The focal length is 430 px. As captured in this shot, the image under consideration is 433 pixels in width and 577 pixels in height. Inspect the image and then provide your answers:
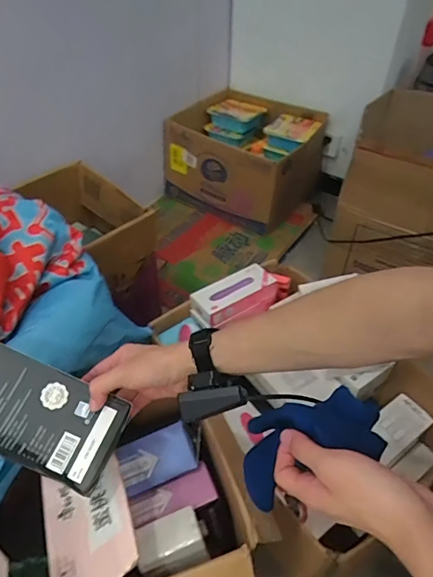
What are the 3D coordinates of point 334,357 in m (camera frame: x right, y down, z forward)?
(0.108, 0.063, 0.397)

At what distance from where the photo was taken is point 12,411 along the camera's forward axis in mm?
480

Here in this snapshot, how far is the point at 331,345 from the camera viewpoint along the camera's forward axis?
15.35 inches

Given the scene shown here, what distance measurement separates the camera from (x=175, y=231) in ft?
4.95

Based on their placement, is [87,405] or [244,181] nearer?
[87,405]

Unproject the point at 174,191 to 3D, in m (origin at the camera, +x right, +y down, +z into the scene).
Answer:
(-0.147, -0.340, 1.522)

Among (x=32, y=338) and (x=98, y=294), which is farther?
(x=98, y=294)

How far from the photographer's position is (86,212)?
1130 mm

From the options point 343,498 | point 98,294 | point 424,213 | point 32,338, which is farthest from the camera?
point 424,213

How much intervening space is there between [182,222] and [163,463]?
101.0cm

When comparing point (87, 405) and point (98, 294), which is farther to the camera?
point (98, 294)

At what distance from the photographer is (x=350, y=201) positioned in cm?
105.5

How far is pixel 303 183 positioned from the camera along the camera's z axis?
1360mm

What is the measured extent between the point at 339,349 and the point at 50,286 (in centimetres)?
49.4

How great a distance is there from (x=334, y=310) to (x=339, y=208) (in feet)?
2.56

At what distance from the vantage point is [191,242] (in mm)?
1378

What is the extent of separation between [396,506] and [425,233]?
746 mm

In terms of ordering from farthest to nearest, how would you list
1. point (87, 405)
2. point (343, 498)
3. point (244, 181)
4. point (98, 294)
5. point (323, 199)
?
1. point (323, 199)
2. point (244, 181)
3. point (98, 294)
4. point (87, 405)
5. point (343, 498)

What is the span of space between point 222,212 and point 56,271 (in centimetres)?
81.0

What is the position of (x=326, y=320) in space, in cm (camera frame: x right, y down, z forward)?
(9.7, 2.8, 38.3)

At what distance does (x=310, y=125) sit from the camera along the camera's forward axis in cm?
141.9

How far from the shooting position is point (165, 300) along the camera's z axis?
1212 millimetres

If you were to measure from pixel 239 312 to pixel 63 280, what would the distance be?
0.36m
